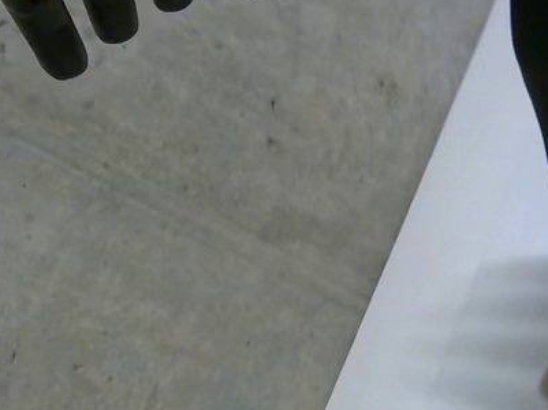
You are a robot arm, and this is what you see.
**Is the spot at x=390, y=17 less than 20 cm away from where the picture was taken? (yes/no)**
no

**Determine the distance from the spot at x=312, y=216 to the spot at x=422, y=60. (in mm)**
roughly 213 mm

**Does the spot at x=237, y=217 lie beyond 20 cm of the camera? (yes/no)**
yes

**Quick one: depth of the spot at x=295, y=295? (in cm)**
Its depth is about 49.9 cm.

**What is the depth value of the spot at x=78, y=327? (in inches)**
18.0 in from the camera.

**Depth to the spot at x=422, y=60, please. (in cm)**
About 56.9 cm from the camera.

